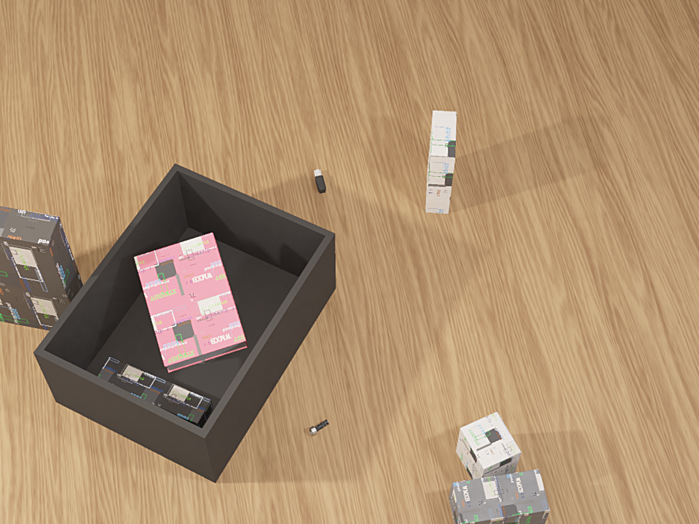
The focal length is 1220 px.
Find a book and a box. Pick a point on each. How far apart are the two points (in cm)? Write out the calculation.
Book: at (190, 303), depth: about 190.0 cm
Box: at (440, 161), depth: about 204.8 cm
Offset in the image plane: about 46.2 cm
Depth offset = 204.8 - 190.0 = 14.8 cm
Straight-line distance = sqrt(offset in the image plane^2 + depth offset^2) = sqrt(46.2^2 + 14.8^2) = 48.5 cm
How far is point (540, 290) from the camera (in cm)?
209.1
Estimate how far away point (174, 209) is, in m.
2.069
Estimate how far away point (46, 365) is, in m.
1.850
